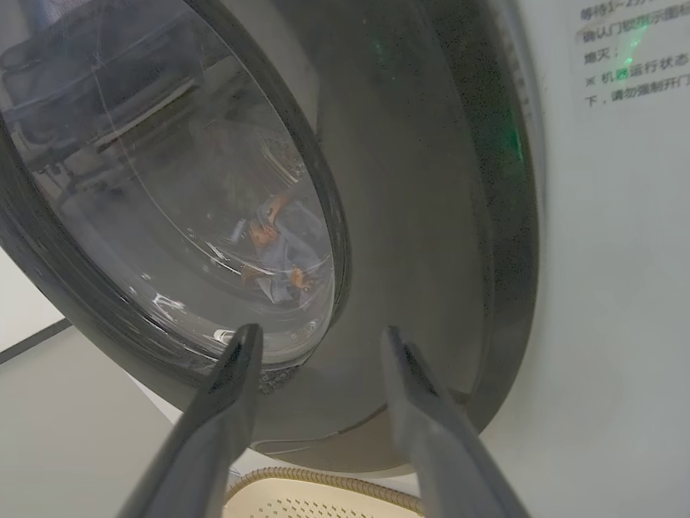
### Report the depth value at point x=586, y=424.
20.6 cm

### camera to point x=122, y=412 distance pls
79.5 cm

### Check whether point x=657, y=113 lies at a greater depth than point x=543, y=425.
no

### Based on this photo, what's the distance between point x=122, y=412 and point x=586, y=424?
86.1 cm

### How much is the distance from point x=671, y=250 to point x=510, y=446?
14.9 cm

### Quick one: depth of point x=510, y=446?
24.0 cm

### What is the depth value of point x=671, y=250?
14.3 cm

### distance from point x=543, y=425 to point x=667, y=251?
11.7 cm

